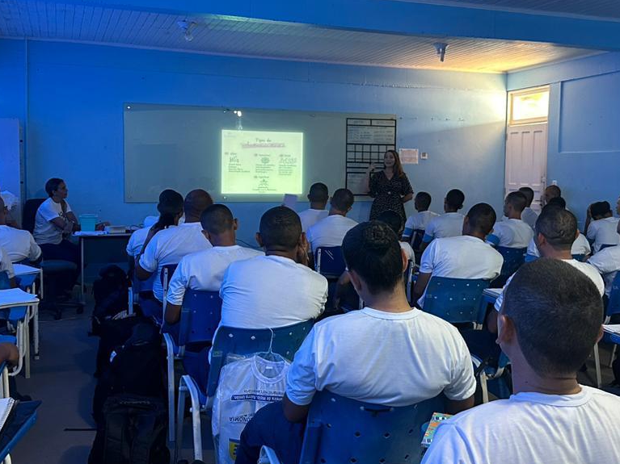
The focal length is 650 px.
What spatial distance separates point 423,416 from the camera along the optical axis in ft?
6.09

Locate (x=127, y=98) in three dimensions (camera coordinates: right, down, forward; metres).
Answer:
(-2.33, -1.72, 8.23)

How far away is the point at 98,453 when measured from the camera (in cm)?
279

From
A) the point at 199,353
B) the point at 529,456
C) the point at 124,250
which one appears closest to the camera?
the point at 529,456

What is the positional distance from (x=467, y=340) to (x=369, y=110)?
244 inches

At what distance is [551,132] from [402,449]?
316 inches

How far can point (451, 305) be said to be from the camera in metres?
3.84

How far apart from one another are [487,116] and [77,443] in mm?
8189

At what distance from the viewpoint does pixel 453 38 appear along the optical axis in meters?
6.23

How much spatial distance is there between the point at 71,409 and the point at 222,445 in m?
1.73

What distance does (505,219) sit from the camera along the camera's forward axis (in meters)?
5.86

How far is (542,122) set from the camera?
9.30m

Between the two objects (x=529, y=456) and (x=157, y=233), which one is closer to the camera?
(x=529, y=456)

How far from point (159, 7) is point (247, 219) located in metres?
4.06

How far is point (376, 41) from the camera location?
743cm

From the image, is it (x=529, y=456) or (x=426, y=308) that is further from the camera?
(x=426, y=308)

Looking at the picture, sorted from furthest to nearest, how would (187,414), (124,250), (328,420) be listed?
(124,250)
(187,414)
(328,420)

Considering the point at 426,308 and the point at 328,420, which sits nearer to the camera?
the point at 328,420

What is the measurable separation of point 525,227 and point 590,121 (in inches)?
137

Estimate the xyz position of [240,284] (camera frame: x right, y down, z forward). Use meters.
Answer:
(-0.28, 0.21, 2.64)

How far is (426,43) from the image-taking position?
754 centimetres

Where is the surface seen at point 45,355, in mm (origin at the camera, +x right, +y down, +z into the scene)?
(-1934, 901, 4829)

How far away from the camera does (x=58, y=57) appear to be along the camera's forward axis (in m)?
7.92
